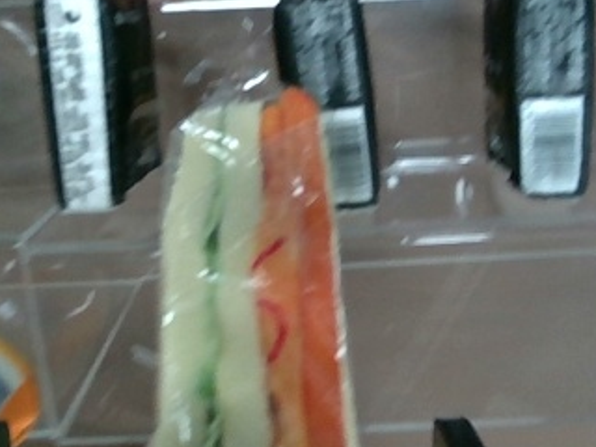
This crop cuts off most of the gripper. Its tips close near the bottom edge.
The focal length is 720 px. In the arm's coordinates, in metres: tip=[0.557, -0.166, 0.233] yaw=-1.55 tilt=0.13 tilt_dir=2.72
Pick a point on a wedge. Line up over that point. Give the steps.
Wedge: pixel (250, 367)
Spot straight below the gripper: (243, 361)
Error right in the image ~ 0.001 m
Error up in the image ~ -0.001 m
Image right, in the arm's axes = (cos(yaw), sin(yaw)) = (cos(-1.55), sin(-1.55)) = (0.021, -1.000)
Image up, in the arm's axes = (-sin(yaw), cos(yaw)) = (1.000, 0.021)
Move = error right * image right + error up * image up = 0.001 * (0.021, -1.000) + (-0.001) * (1.000, 0.021) = (-0.001, -0.001) m
Goal = tip + move = (0.557, -0.166) + (-0.001, -0.001) = (0.556, -0.167) m
Distance to move = sqrt((-0.001)**2 + (-0.001)**2) = 0.001 m
Lined up to begin with (within 0.02 m)? 0.001 < 0.02, so yes
